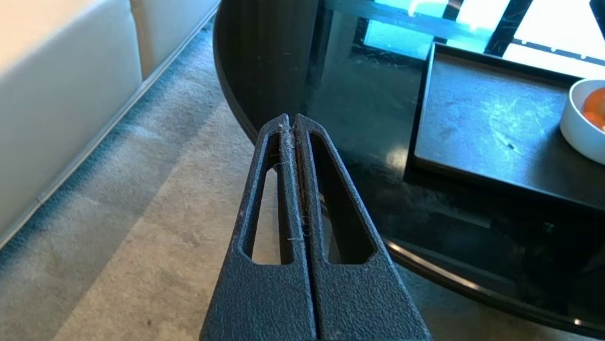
Query: How far does the point at 259,45 lie from the point of view of this shot? Use centimetres. Answer in a sentence.
Result: The range from the camera to the point at 259,45 is 64.9 cm.
Query: How far do you reckon the point at 45,146 is from the point at 596,206? Use centimetres. Answer in a sentence.
Result: A straight line from the point at 45,146 to the point at 596,206 would be 81.3 cm long.
Query: Find the depth of the point at 155,197. Use centimetres. Answer in a sentence.
Result: The camera's distance to the point at 155,197 comes out to 99.1 cm.
Query: i need the depth for the point at 144,319
Use centimetres. Answer in a sentence.
Result: The camera's distance to the point at 144,319 comes out to 80.7 cm.
Query: What depth does the camera see the point at 45,146 at? Use centimetres. Answer in a sentence.
Result: From the lens, the point at 45,146 is about 74.5 cm away.
Query: Estimate, in the real 3D scene, the distance from the point at 277,1 to the point at 144,319. Use centimetres. Answer in a sentence.
Result: As the crow flies, the point at 277,1 to the point at 144,319 is 62.7 cm.
